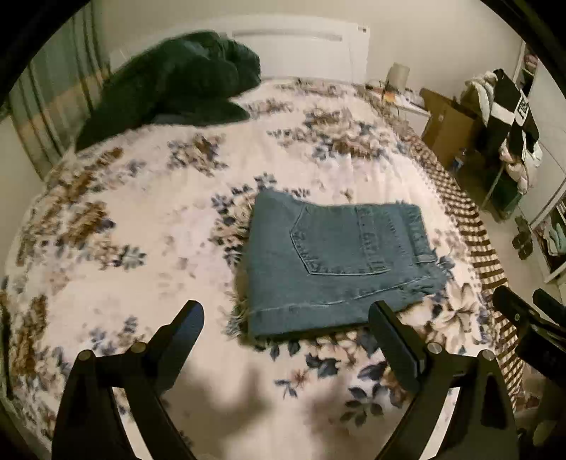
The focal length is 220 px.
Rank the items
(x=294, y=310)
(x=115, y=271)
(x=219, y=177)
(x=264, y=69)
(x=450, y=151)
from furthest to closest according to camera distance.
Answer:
(x=450, y=151)
(x=264, y=69)
(x=219, y=177)
(x=115, y=271)
(x=294, y=310)

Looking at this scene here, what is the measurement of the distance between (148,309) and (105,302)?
10.9 cm

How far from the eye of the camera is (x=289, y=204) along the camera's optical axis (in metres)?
0.359

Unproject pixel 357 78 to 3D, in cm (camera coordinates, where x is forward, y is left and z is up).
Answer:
(115.4, -51.0, 113.0)

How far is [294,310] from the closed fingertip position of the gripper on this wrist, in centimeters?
12.8

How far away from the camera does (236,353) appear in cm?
27.8

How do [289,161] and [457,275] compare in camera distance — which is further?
[289,161]

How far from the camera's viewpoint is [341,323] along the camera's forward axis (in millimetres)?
244

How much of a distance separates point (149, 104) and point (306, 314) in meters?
0.892

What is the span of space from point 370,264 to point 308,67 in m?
1.397

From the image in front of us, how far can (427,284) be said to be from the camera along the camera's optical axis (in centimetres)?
27.1

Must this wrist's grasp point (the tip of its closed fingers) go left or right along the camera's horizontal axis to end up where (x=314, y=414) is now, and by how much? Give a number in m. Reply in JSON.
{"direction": "right", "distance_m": 0.042}

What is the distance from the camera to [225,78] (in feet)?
2.150

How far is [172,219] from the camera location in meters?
0.410

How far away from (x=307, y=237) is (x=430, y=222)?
329 millimetres

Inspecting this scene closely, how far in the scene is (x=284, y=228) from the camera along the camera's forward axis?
328mm

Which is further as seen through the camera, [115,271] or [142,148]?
[142,148]

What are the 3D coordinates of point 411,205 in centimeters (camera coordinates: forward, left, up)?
(36.5, -24.6, 6.5)

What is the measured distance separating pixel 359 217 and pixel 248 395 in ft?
1.091

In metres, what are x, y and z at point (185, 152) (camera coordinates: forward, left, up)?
(0.547, 0.287, 0.253)

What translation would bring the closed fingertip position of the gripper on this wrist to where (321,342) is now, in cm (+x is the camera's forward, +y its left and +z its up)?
(16.1, -5.4, -11.7)

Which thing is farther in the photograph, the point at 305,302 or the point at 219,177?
the point at 219,177

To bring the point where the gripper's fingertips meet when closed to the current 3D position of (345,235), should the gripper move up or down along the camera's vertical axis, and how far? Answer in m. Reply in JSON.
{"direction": "up", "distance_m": 0.041}

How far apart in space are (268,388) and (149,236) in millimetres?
359

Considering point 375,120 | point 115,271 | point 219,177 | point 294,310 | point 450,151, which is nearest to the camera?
point 294,310

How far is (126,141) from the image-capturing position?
600mm

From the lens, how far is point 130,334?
273mm
